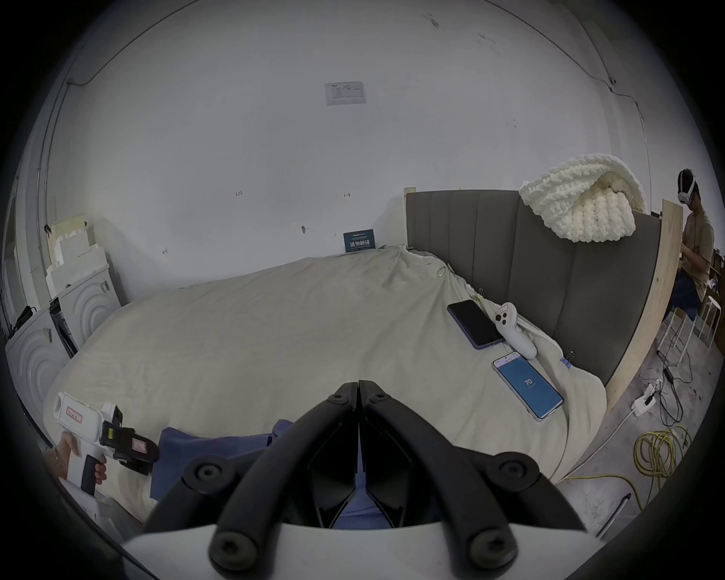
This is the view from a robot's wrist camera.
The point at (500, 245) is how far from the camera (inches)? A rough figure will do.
18 in
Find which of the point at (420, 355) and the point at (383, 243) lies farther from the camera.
the point at (383, 243)
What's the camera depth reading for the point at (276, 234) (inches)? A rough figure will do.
45 in
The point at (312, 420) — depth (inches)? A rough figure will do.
3 in
